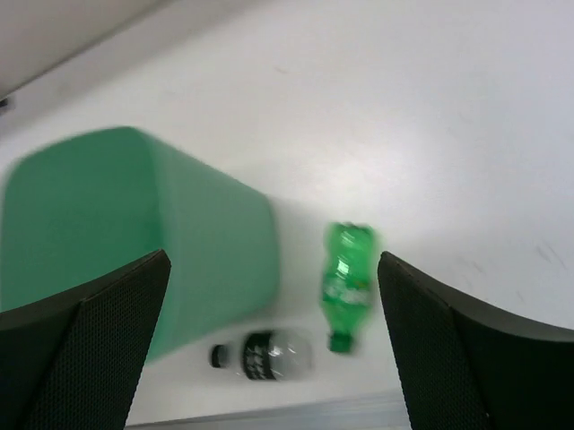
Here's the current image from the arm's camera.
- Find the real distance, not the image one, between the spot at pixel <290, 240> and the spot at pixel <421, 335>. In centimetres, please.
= 39.4
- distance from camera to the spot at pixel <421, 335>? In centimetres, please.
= 10.3
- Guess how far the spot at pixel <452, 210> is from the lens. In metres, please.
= 0.427
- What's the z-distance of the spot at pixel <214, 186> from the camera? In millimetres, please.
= 370
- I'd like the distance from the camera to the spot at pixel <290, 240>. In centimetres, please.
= 49.6
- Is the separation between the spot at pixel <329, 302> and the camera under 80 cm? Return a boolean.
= true
